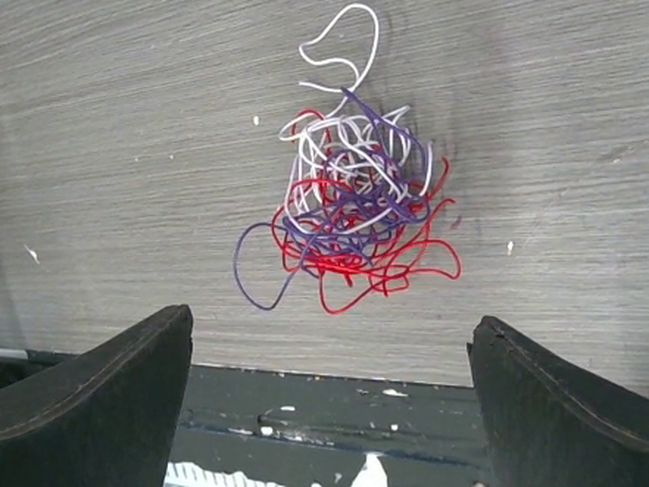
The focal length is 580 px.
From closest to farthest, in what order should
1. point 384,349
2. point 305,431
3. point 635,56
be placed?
point 635,56
point 384,349
point 305,431

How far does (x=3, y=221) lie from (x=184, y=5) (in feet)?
0.940

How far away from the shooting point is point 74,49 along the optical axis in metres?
0.444

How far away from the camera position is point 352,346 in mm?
412

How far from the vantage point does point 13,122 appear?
1.625 feet

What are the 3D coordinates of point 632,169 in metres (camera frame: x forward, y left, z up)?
(0.303, -0.165, 0.039)

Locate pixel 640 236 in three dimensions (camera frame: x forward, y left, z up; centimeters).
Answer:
(31.0, -17.4, 0.4)

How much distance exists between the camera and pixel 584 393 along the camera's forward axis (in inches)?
3.53

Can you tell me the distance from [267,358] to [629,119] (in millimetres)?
298

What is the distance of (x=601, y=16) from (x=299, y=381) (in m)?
0.313

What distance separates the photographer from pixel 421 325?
0.383 metres

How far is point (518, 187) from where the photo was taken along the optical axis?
1.088ft

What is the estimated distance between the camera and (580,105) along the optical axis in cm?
30.6

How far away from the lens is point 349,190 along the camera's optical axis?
32.4cm

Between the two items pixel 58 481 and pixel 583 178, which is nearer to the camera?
pixel 58 481

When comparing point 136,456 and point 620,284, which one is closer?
point 136,456

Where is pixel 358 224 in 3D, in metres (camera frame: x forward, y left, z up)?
(0.328, -0.019, 0.011)

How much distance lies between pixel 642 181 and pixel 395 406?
0.723ft

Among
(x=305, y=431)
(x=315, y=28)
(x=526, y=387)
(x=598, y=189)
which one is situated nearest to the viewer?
(x=526, y=387)

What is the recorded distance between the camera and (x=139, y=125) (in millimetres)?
438

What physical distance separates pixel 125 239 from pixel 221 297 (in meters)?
0.099

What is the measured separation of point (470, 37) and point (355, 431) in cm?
28.8
